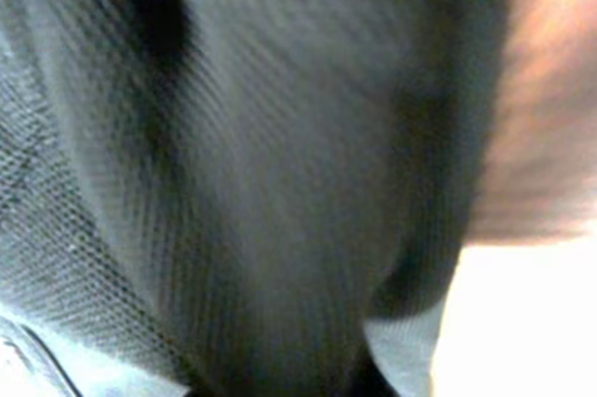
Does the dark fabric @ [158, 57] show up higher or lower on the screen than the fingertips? higher
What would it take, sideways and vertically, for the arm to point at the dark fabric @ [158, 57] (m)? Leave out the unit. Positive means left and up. [0.019, 0.051]
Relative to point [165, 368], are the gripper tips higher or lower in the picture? higher
